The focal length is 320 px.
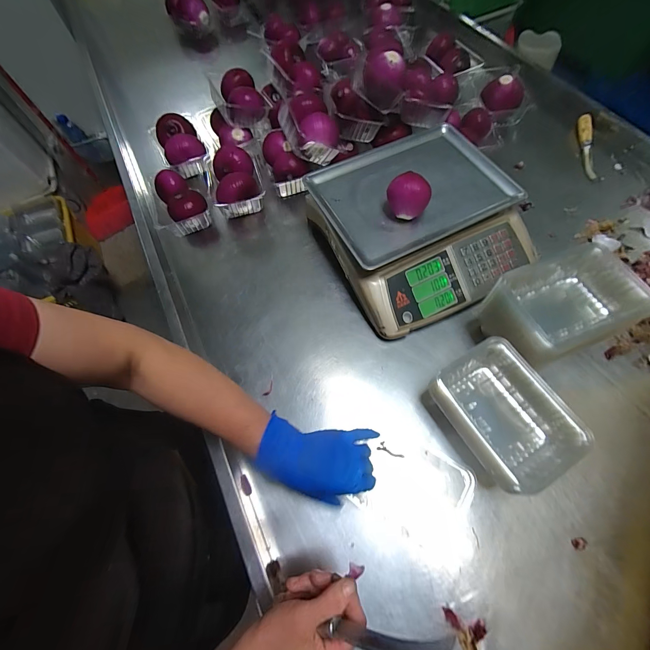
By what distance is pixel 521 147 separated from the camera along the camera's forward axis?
837 mm

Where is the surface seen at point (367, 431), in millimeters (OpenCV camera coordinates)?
(59, 148, 442)

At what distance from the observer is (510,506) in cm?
46.6

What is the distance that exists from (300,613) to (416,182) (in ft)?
1.922

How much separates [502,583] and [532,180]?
2.760 ft

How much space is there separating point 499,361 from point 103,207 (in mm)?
2501

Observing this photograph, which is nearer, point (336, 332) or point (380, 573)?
point (380, 573)

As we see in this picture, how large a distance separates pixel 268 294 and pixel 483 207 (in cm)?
43.7

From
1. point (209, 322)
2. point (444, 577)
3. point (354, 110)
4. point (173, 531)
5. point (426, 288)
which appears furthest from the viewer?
point (354, 110)

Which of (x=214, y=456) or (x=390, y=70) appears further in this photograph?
(x=390, y=70)

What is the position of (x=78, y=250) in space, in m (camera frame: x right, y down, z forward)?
(-1.179, -0.356, 1.528)

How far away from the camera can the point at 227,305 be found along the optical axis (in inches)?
25.35

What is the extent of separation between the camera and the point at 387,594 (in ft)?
1.399

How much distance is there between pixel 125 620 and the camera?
243mm

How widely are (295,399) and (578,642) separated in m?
0.483

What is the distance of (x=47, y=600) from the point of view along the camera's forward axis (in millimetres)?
195

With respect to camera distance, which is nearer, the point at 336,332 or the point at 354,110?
the point at 336,332

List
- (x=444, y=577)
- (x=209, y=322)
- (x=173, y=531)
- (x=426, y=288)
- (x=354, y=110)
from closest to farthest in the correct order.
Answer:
(x=173, y=531)
(x=444, y=577)
(x=426, y=288)
(x=209, y=322)
(x=354, y=110)

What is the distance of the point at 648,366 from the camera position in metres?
0.559

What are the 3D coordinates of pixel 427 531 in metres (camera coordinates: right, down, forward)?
(0.147, 0.296, 0.458)

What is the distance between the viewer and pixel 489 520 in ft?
1.510

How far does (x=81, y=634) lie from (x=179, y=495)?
17.0 cm

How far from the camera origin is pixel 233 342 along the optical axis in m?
0.602
